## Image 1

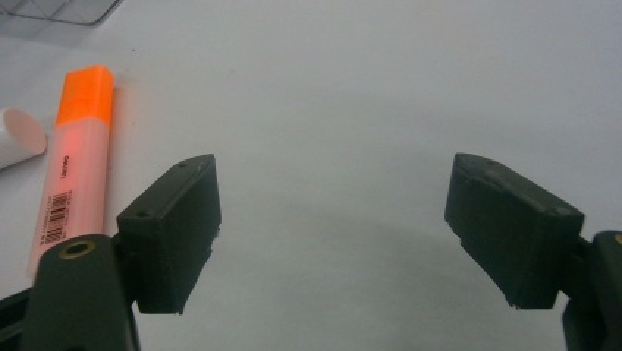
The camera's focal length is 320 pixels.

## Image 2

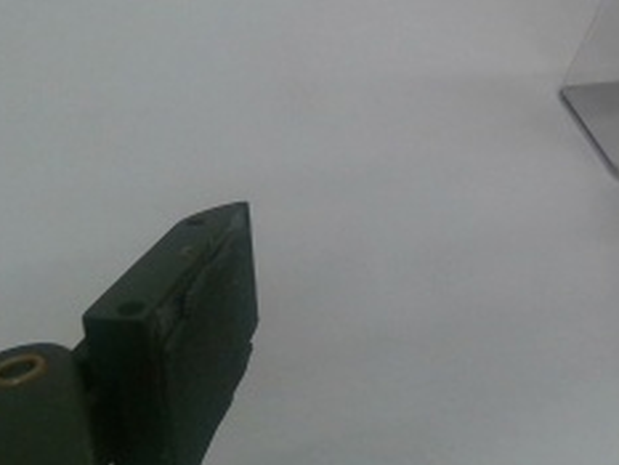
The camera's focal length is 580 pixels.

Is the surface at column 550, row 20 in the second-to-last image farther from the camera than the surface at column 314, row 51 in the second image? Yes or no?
no
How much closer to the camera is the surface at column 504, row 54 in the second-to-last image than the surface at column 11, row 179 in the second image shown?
3 centimeters
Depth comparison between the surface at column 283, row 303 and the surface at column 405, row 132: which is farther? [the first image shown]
the surface at column 405, row 132
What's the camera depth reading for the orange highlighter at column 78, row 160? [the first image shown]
15 centimeters
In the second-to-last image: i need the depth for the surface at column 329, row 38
19 centimeters
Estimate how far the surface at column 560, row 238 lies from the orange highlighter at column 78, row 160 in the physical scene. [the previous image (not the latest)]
18 centimeters
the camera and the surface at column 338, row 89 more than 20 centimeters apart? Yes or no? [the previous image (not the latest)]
no
